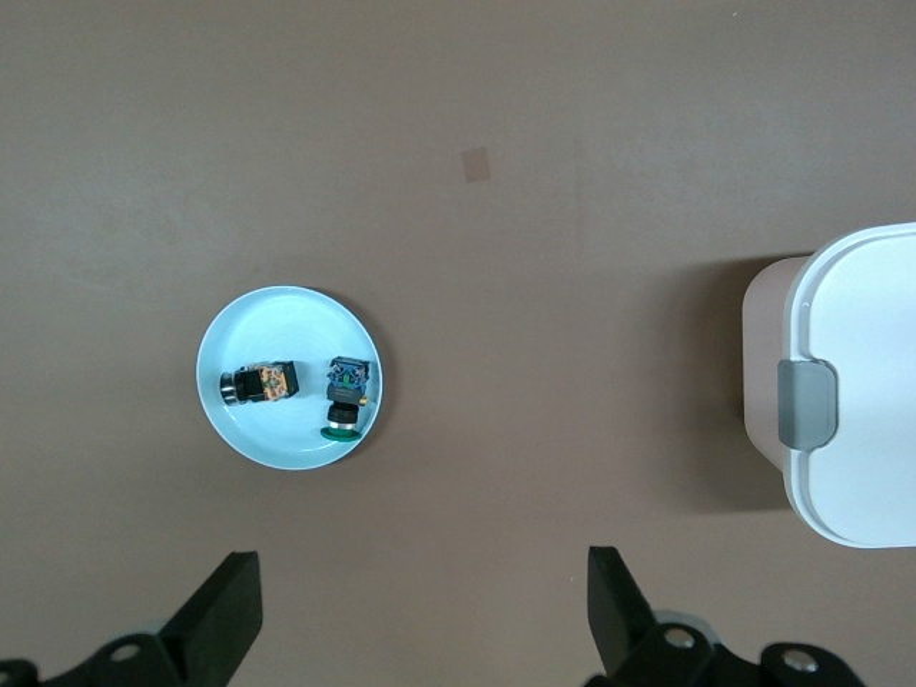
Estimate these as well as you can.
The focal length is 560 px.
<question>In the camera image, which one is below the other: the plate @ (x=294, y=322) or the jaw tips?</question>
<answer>the jaw tips</answer>
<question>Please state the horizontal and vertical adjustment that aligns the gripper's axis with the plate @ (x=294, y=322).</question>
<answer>15.7 cm left; 5.5 cm up</answer>
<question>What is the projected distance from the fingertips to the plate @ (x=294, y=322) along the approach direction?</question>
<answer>around 39.2 cm</answer>
